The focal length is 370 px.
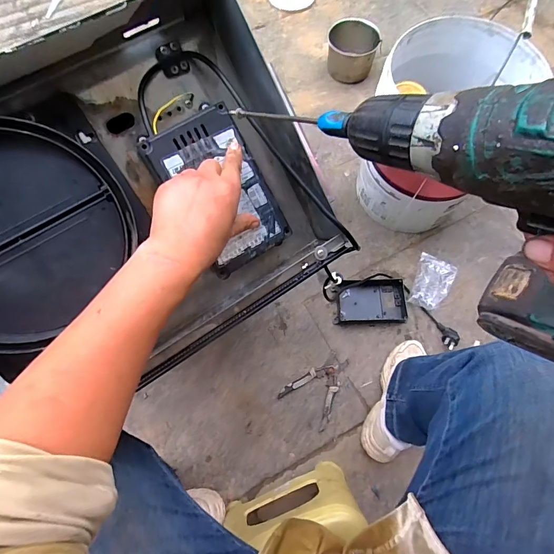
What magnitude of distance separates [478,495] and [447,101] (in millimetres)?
402

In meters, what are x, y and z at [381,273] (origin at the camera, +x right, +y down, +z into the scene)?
(0.261, -0.009, 0.932)

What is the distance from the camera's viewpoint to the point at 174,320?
0.44 m

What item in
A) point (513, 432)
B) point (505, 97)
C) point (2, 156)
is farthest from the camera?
point (513, 432)

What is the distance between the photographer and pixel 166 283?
296mm

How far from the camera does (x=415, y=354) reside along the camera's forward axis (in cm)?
81.2

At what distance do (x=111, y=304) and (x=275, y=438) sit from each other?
0.61m

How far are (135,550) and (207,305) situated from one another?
25.2 centimetres

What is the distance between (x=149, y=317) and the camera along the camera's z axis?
0.29m

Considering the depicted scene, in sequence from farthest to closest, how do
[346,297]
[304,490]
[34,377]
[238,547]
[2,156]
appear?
[346,297] → [304,490] → [238,547] → [2,156] → [34,377]

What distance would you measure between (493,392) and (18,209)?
515 mm

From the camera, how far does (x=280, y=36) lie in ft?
4.20

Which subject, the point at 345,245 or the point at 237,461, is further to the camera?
the point at 237,461

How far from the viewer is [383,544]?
0.43m

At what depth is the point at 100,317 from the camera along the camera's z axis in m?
0.27

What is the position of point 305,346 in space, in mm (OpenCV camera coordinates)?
(65, 162, 860)

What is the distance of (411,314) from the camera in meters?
0.91

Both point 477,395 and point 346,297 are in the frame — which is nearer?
point 477,395

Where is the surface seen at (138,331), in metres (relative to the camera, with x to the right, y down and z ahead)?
(-0.104, 0.041, 0.280)

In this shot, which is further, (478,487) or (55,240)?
(478,487)

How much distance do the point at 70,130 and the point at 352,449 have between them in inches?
29.88

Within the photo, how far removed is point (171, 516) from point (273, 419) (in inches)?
16.51

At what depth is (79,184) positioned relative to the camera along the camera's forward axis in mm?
343
